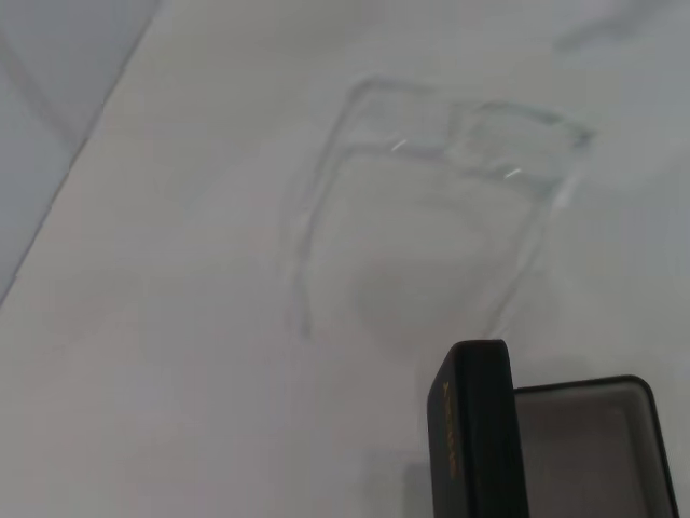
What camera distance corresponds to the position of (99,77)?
0.539 m

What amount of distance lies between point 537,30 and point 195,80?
0.265 m

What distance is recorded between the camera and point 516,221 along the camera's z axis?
37.2cm

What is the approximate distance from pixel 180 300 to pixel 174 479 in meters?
0.113

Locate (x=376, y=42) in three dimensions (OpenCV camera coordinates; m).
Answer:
(0.029, -0.163, 0.491)

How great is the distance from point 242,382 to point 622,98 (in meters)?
0.279

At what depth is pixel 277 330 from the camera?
382mm

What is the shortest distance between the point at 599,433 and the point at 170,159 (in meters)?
0.348

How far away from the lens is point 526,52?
43.9 cm

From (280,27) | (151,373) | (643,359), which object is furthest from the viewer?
(280,27)

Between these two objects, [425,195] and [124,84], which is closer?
[425,195]

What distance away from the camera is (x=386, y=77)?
1.536 feet

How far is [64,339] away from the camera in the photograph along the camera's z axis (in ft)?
1.414

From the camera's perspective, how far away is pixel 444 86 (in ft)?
1.462

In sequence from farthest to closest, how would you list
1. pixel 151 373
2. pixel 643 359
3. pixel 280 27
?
pixel 280 27 → pixel 151 373 → pixel 643 359

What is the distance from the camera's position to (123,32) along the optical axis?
1.863 feet

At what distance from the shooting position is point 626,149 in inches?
14.74

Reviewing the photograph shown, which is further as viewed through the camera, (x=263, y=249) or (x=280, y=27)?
(x=280, y=27)

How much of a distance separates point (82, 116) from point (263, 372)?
0.282m

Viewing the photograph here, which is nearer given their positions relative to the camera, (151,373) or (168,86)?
(151,373)

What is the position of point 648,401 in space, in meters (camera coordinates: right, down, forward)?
(0.139, 0.063, 0.297)

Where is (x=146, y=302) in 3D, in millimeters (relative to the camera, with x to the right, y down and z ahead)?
(-124, 27, 425)

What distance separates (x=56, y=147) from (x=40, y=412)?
0.671ft
